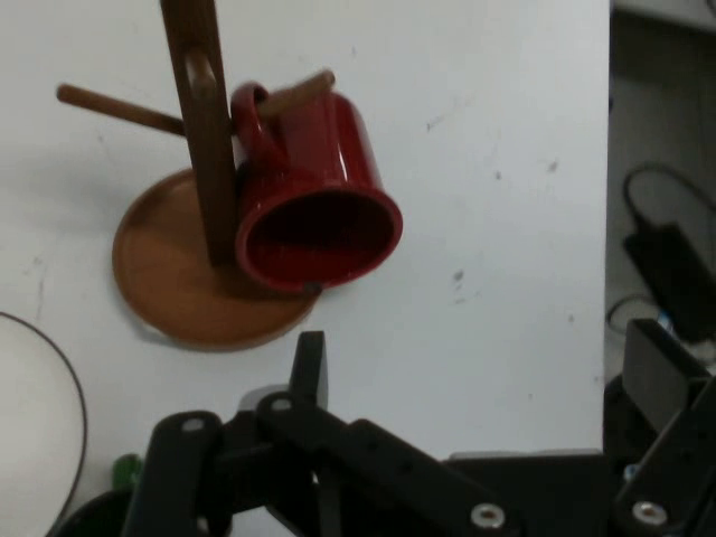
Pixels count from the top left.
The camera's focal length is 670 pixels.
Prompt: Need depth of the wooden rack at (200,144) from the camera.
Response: Roughly 13.7 inches.

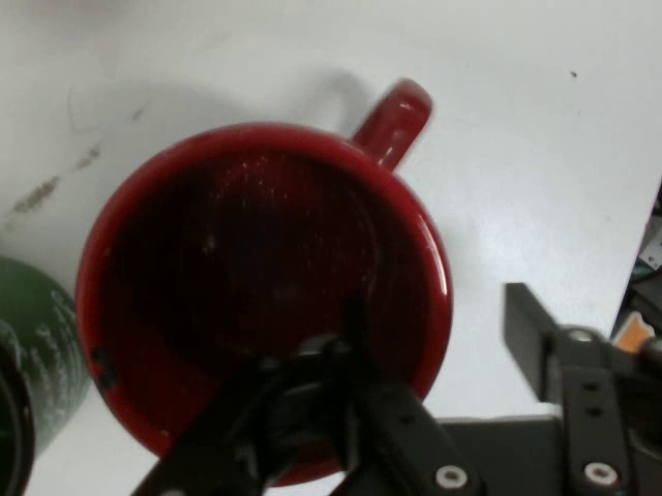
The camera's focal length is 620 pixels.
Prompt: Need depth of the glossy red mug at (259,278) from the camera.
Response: Roughly 9.8 inches.

